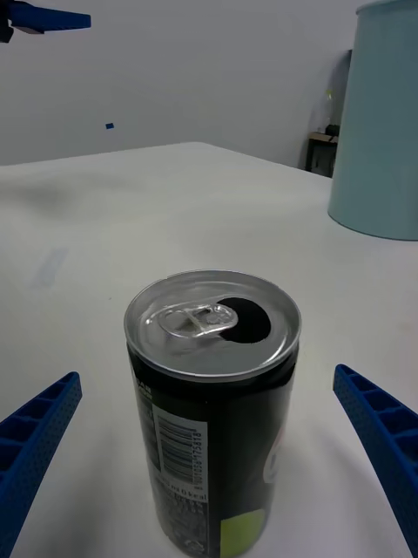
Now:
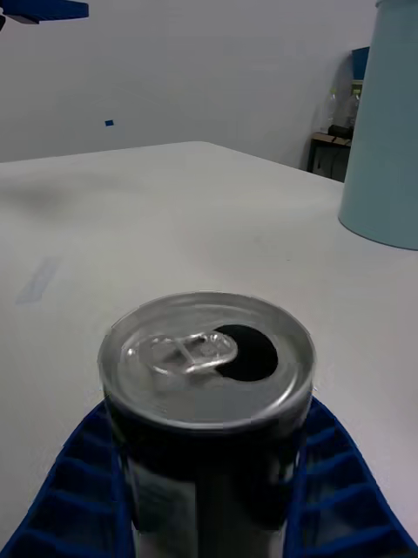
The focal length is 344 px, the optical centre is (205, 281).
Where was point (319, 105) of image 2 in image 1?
[316, 106]
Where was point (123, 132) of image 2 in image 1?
[123, 135]
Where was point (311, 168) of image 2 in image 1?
[309, 167]
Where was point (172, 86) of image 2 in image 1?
[171, 89]
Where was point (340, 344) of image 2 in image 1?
[322, 321]
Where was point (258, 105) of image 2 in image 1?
[255, 107]
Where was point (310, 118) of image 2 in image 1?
[307, 118]
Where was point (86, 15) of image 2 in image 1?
[89, 25]
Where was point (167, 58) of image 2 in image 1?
[166, 62]
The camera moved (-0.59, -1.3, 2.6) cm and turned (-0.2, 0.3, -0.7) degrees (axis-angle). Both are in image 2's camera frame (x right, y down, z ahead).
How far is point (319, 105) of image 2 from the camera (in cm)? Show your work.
Match in image 1: (316, 106)
Lens distortion: small
Corrected for the turn = (316, 106) rotated by (0.2, -0.3, 0.7) degrees = (316, 106)
Parallax in x = 316 − 319 = -3 px, too small to triangulate
Depth by eye ≈ 171.5 cm
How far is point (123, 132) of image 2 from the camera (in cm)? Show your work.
Match in image 1: (123, 135)
Lens distortion: small
Corrected for the turn = (123, 135) rotated by (0.2, -0.3, 0.7) degrees = (123, 132)
Parallax in x = 123 − 123 = 0 px, too small to triangulate
Depth by eye ≈ 128.2 cm
